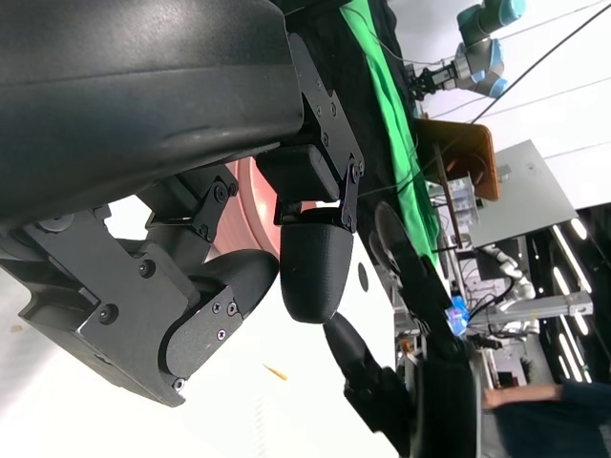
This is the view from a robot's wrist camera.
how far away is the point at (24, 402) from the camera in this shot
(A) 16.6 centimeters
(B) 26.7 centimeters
A
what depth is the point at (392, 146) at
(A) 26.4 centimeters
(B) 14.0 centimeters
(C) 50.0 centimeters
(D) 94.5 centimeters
D
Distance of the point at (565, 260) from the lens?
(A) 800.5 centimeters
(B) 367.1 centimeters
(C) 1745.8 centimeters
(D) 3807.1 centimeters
B
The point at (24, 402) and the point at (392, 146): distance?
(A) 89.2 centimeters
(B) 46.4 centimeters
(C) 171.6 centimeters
A
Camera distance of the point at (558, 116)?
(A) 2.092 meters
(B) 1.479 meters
A
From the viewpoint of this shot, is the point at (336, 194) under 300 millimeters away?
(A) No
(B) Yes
B
